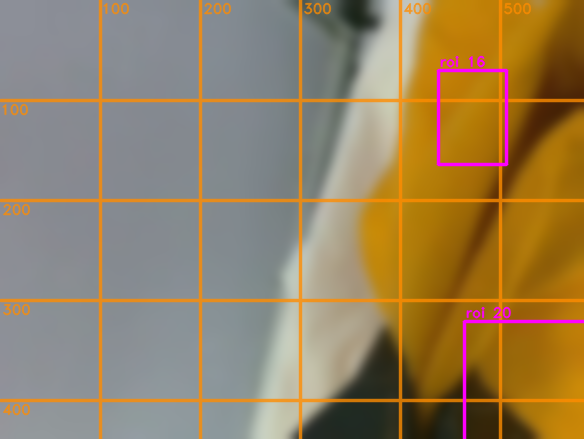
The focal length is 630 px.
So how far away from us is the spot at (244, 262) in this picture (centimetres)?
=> 38.3
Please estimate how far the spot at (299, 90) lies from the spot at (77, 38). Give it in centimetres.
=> 14.6
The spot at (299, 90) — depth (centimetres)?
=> 39.3
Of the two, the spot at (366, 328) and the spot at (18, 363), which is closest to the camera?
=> spot at (366, 328)
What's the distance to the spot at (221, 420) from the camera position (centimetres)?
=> 39.1
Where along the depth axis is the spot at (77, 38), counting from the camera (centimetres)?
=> 27.9
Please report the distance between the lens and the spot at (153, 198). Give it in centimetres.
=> 32.4
